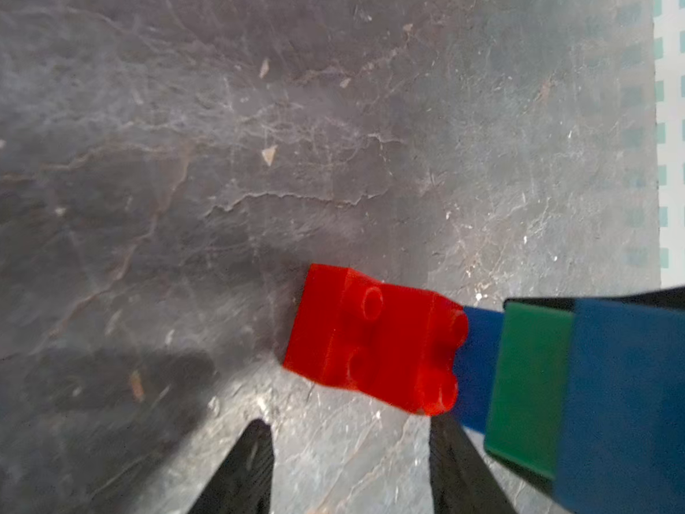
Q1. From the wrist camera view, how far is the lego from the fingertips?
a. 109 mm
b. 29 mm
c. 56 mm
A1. b

